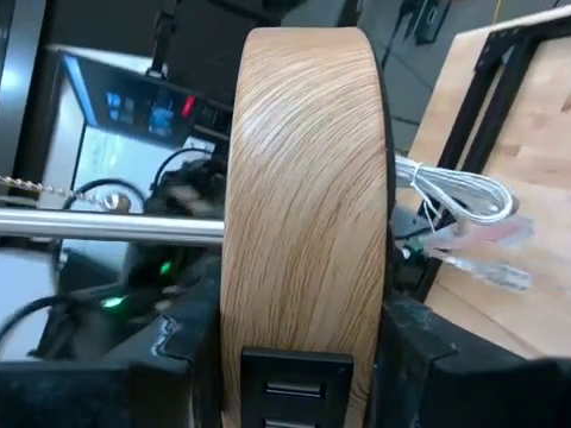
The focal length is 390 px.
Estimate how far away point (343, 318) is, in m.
0.077
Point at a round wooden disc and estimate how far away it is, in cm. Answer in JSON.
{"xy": [307, 192], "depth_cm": 7.7}
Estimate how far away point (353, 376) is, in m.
0.081
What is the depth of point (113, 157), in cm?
262.8
